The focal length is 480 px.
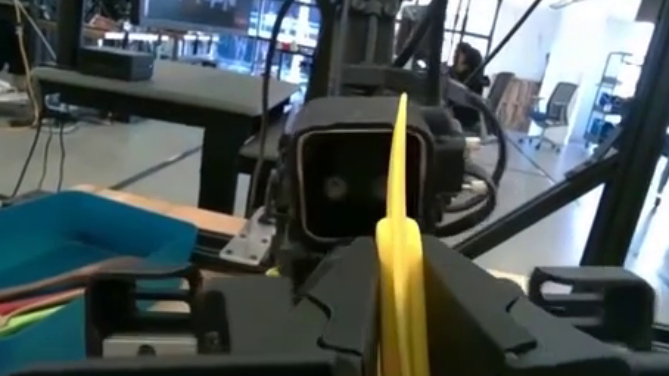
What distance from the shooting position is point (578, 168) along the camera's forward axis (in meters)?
0.510

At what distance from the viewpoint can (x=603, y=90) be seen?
4.579m

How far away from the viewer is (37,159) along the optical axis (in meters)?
3.263

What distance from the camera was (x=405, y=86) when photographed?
0.747 feet

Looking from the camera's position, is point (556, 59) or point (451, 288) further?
point (556, 59)

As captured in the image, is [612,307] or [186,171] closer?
[612,307]

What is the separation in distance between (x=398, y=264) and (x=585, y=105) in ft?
17.401

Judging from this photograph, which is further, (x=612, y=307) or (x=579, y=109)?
(x=579, y=109)

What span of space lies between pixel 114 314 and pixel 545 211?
0.468m

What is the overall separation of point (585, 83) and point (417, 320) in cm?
533.1

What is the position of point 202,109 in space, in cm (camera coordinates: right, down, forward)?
(-25.6, -15.3, 93.0)

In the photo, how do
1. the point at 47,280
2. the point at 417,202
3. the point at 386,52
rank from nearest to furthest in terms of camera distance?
the point at 417,202, the point at 386,52, the point at 47,280

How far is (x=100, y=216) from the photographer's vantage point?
586 millimetres

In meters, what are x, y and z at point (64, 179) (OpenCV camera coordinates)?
(-1.674, -0.057, 2.992)

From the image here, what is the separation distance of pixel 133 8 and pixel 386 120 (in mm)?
811

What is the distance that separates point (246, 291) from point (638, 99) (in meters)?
0.490

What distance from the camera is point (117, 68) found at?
0.954m

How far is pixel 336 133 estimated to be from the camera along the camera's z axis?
0.164m

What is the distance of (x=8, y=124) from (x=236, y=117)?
392.6cm

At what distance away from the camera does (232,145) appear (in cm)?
94.8

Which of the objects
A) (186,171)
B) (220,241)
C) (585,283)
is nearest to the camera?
(585,283)

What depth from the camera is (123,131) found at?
4.245 metres

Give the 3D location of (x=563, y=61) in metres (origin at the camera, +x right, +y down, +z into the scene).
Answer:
(2.334, -1.291, 4.721)
